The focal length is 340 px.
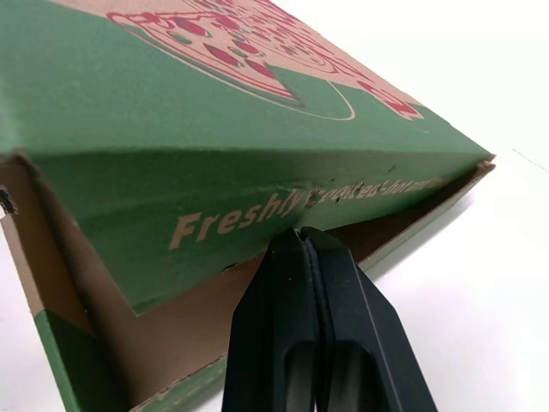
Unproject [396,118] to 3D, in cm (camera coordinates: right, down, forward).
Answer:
(4.7, -3.5, 13.0)

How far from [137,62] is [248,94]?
0.023 m

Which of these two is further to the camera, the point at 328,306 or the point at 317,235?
the point at 317,235

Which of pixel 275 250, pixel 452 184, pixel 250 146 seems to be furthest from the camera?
pixel 452 184

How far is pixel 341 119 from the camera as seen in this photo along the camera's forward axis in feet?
0.297

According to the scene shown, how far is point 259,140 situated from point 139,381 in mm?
133

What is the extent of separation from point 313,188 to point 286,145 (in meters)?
0.020

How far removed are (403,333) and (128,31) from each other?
0.083m

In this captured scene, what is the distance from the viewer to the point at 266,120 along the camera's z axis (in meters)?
0.067

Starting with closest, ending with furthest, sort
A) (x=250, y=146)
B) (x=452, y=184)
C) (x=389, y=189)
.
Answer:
(x=250, y=146) → (x=389, y=189) → (x=452, y=184)

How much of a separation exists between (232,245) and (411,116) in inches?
4.44

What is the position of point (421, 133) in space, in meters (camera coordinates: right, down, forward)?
(0.058, -0.029, 0.132)

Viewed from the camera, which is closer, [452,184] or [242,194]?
[242,194]

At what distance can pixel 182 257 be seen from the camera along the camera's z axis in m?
0.071

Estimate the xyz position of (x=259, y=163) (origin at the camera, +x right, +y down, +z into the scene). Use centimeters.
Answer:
(-0.3, -0.8, 6.1)

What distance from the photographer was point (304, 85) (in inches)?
3.95

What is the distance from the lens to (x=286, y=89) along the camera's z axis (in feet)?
0.290

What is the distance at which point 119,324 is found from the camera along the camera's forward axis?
15.9cm

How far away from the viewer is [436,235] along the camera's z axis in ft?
0.631

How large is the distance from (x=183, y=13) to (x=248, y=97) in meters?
0.056

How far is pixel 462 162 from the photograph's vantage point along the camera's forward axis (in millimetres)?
155

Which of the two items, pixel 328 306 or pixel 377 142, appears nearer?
pixel 328 306

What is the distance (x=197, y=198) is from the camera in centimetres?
5.8
